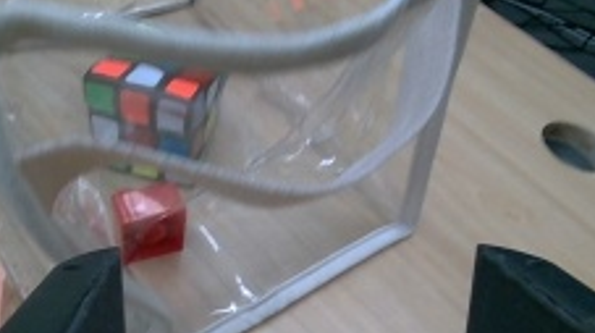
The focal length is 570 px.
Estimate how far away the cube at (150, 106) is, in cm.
28.1
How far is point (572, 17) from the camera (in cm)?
178.4
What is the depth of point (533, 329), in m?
0.078
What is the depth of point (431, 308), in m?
0.293
